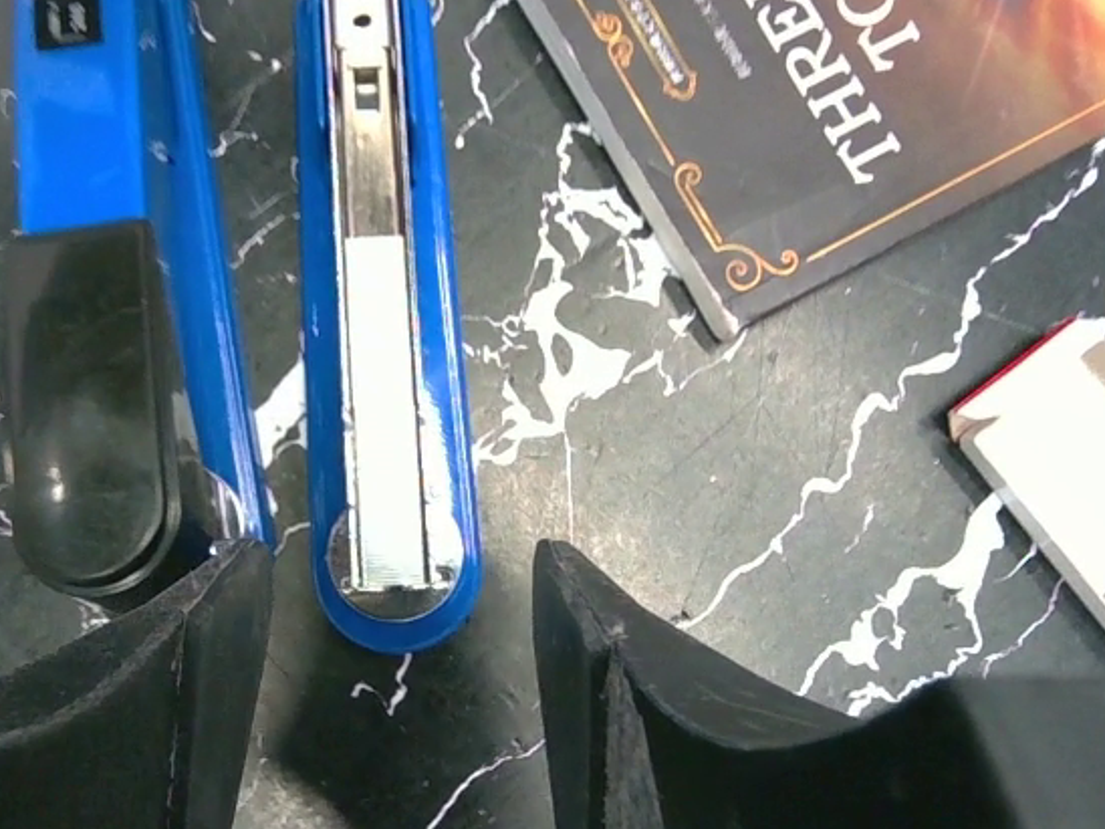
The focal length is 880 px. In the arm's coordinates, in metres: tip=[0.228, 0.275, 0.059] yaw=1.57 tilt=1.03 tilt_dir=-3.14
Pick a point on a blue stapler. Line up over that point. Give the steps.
Blue stapler: at (396, 547)
Spot straight below the gripper: (400, 561)
Error right in the image ≈ -0.001 m
Error up in the image ≈ 0.002 m
Image right, in the arm's axes = (cos(yaw), sin(yaw)) = (cos(1.57), sin(1.57)) = (0.001, 1.000)
Image up, in the arm's axes = (-sin(yaw), cos(yaw)) = (-1.000, 0.001)
Move = error right × image right + error up × image up = -0.001 × (0.001, 1.000) + 0.002 × (-1.000, 0.001) = (-0.002, -0.001) m
Target = tip + move = (0.228, 0.275) + (-0.002, -0.001) = (0.226, 0.274) m
Length of the move = √((-0.002)² + (-0.001)²) = 0.002 m
Lined up already (within 0.02 m)? 0.002 < 0.02, so yes
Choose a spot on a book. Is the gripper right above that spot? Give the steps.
Book: at (823, 97)
Spot straight below the gripper: (400, 561)
Error right in the image ≈ 0.096 m
Error up in the image ≈ 0.105 m
Image right, in the arm's axes = (cos(yaw), sin(yaw)) = (cos(1.57), sin(1.57)) = (0.001, 1.000)
Image up, in the arm's axes = (-sin(yaw), cos(yaw)) = (-1.000, 0.001)
Move = error right × image right + error up × image up = 0.096 × (0.001, 1.000) + 0.105 × (-1.000, 0.001) = (-0.105, 0.096) m
Target = tip + move = (0.228, 0.275) + (-0.105, 0.096) = (0.123, 0.371) m
Length of the move = √((-0.105)² + 0.096²) = 0.142 m
Lined up (within 0.02 m)? 0.142 ≥ 0.02, so no
